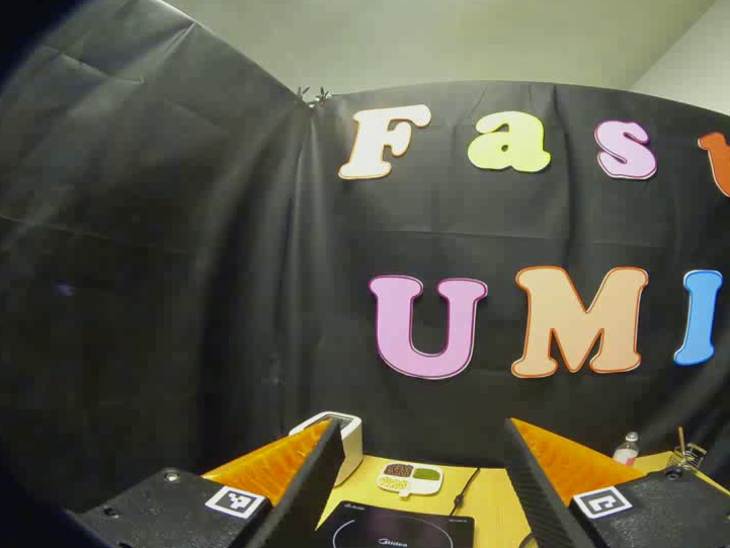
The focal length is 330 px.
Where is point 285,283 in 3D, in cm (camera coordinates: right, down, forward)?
(-23.8, 3.0, 93.7)

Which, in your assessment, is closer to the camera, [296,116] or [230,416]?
[230,416]

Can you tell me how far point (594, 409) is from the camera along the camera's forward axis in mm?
583

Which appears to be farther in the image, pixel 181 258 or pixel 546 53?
pixel 546 53

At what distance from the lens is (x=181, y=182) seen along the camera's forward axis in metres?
0.685

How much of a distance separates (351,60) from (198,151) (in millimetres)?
856

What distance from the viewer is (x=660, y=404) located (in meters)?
0.519

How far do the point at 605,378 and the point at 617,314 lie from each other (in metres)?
0.185

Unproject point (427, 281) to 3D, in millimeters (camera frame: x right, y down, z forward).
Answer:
(154, 20, 782)

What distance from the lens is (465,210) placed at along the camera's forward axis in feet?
2.554

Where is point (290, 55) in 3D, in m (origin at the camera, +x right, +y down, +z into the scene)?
(-0.415, -1.150, 1.161)

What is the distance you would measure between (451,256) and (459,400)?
1.335ft

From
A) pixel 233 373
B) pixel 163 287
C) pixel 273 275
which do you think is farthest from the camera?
pixel 273 275

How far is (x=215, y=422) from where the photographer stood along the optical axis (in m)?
0.674

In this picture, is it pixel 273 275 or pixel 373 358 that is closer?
pixel 373 358

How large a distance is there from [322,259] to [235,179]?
0.365 meters

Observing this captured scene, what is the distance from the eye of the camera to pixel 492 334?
0.701m

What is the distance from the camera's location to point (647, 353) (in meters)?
0.553

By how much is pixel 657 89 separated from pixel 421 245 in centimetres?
114.7

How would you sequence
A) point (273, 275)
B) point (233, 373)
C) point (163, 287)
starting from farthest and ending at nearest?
point (273, 275)
point (233, 373)
point (163, 287)

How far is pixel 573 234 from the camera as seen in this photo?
66.4 centimetres

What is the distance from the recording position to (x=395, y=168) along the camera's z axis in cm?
88.2

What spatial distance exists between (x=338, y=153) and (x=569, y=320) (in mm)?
862
